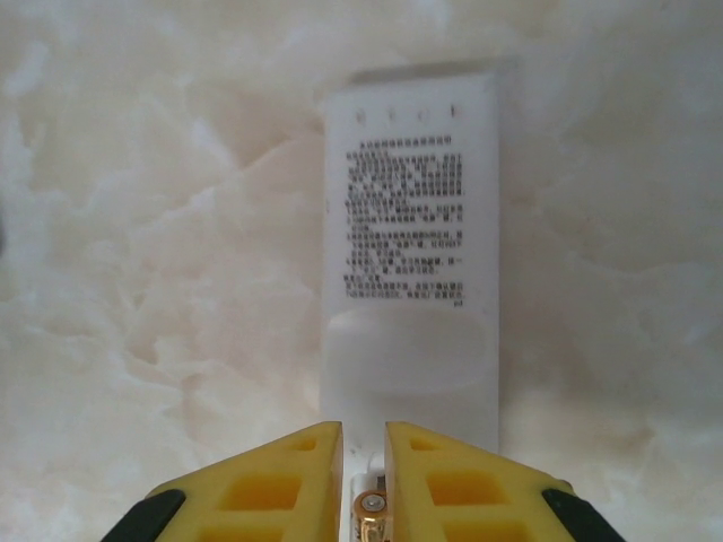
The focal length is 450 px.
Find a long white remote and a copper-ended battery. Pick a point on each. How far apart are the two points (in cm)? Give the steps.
Long white remote: at (410, 322), depth ≈ 11.5 cm
Copper-ended battery: at (369, 510), depth ≈ 10.8 cm
Difference across the image ≈ 4.7 cm
Depth difference = 11.5 - 10.8 = 0.7 cm
Total distance = √(difference across the image² + depth difference²) = √(4.7² + 0.7²) = 4.8 cm
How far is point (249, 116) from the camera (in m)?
0.150
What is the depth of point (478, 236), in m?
0.114
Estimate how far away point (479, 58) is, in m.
0.133
